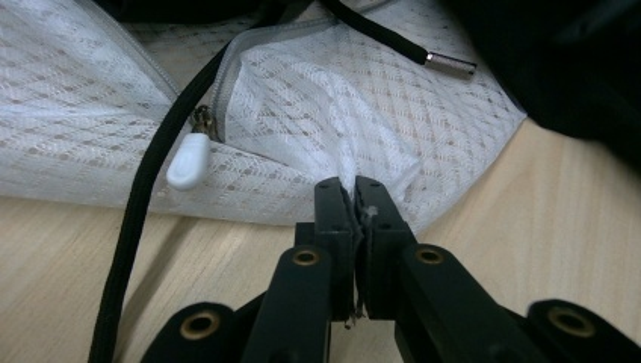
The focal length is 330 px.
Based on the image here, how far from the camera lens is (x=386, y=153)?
0.337 ft

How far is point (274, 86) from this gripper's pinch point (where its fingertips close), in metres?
0.05

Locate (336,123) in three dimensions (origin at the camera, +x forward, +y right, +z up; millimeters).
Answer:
(108, 5, 19)

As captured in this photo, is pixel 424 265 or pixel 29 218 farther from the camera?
pixel 29 218

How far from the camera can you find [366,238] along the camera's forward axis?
0.259 ft

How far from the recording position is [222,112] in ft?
0.35

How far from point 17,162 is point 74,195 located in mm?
15

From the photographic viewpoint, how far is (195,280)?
0.11 m

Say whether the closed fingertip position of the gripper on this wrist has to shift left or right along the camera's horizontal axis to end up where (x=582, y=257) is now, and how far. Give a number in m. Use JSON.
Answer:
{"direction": "right", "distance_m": 0.080}

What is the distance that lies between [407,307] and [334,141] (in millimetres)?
55

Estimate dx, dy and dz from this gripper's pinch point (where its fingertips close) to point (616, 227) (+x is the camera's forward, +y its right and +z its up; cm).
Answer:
(0.1, 9.5, -0.9)

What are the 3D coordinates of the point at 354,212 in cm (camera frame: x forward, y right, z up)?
(9.0, 0.9, -0.8)

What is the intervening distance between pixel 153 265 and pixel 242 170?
0.05 m

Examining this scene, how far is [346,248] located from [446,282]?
23mm

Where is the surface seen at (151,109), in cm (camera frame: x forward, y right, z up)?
(10.3, -5.3, 2.3)

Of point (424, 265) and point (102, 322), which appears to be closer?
point (424, 265)

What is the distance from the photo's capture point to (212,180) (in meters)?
0.09

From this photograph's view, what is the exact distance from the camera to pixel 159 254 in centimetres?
10.8

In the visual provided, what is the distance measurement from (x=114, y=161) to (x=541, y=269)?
13.9cm

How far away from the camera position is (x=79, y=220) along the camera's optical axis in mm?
95

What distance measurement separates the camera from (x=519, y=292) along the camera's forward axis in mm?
103

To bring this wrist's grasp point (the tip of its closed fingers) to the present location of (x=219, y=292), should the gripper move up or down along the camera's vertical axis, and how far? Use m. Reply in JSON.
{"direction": "down", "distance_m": 0.027}

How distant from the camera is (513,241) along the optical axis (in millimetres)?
115

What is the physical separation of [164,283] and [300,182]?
5.7cm
